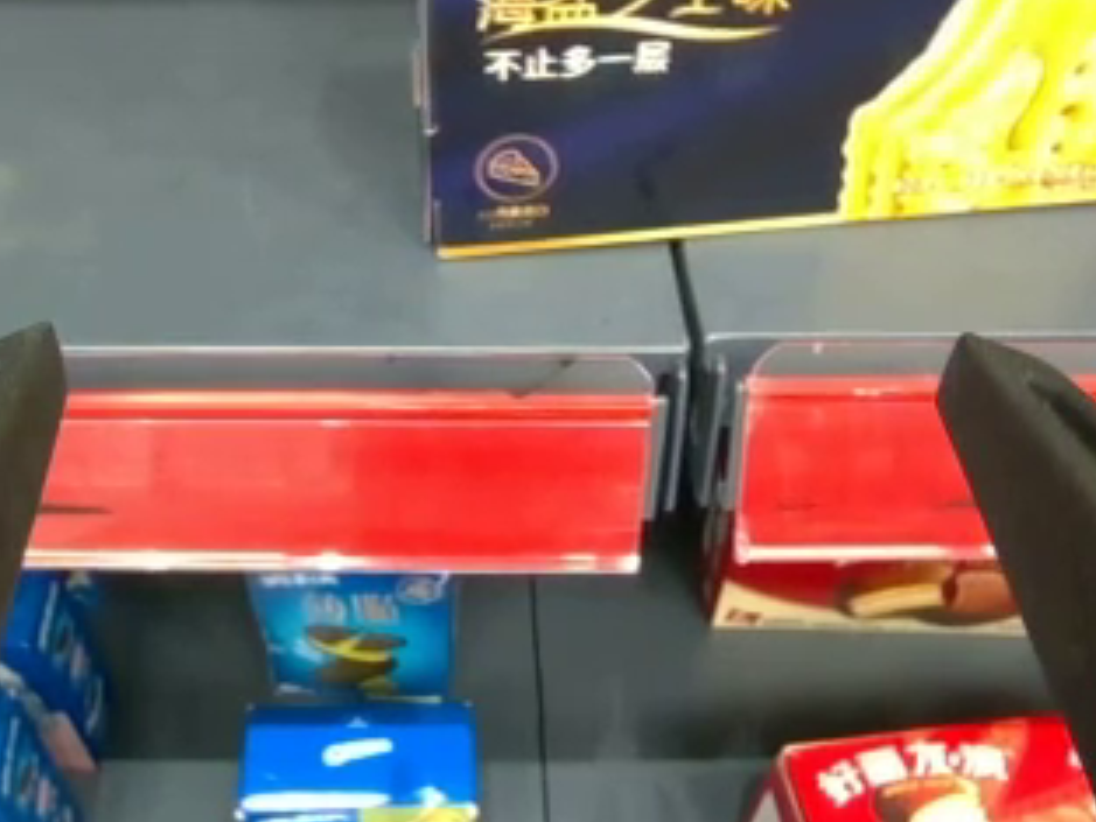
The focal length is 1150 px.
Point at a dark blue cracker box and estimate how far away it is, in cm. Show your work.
Location: (358, 774)
Opposite edges: (239, 808), (477, 808)
Size in pixels = 477 - 239 = 238 px
Actual size ≈ 9.5 cm
Depth = focal length × actual size / size in pixels = 1150 × 9.5 / 238 = 45.9 cm
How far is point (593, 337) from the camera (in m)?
0.239
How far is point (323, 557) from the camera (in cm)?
24.6
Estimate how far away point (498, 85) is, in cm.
22.5
